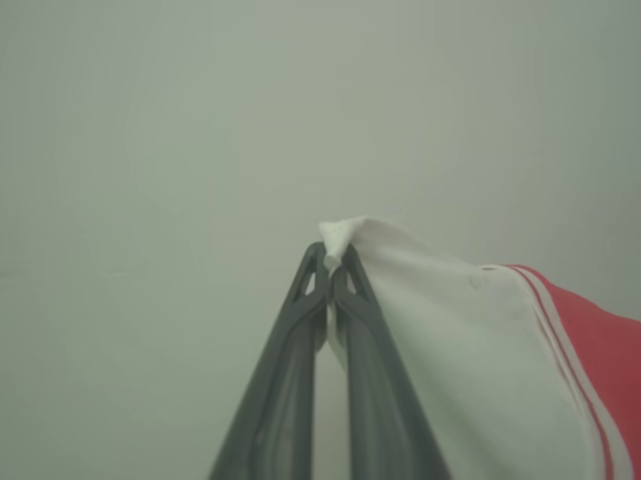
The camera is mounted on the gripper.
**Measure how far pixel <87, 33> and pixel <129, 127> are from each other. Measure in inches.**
4.6 inches.

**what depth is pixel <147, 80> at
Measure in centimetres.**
37.3 centimetres.

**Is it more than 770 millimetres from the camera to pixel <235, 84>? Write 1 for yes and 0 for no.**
0

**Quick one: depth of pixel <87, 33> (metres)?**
0.363 metres.

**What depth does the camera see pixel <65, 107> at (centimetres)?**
36.5 centimetres.

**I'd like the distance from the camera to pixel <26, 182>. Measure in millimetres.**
382 millimetres.

